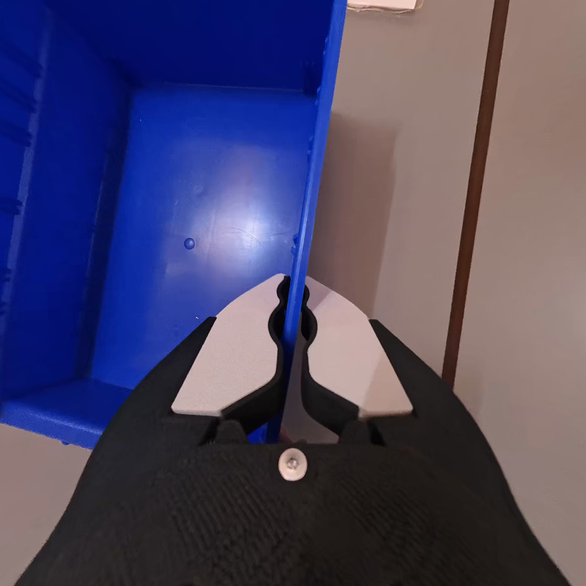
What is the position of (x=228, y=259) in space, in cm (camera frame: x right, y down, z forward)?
(-5.2, -2.7, 19.9)

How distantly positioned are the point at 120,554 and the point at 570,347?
0.951ft

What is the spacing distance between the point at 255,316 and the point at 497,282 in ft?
0.692

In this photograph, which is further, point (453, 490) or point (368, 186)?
point (368, 186)

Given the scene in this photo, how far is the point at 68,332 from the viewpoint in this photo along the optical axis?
204 millimetres

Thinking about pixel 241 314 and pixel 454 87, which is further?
pixel 454 87

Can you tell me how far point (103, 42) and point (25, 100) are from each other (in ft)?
0.242

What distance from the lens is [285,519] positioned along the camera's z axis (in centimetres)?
4.3

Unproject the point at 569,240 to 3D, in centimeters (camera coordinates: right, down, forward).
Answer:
(22.3, -4.3, 19.8)

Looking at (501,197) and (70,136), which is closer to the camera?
(70,136)

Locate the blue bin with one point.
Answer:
[330,110]

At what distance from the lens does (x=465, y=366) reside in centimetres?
19.8

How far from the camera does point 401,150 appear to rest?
19.9cm

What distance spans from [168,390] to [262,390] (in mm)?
26

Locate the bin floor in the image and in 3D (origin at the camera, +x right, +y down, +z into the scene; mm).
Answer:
(206, 222), at (-71, -58, 202)

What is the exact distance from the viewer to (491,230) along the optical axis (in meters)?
0.205

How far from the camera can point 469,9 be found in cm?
19.7

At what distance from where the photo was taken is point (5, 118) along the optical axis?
0.496 feet

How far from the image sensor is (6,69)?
0.148 m
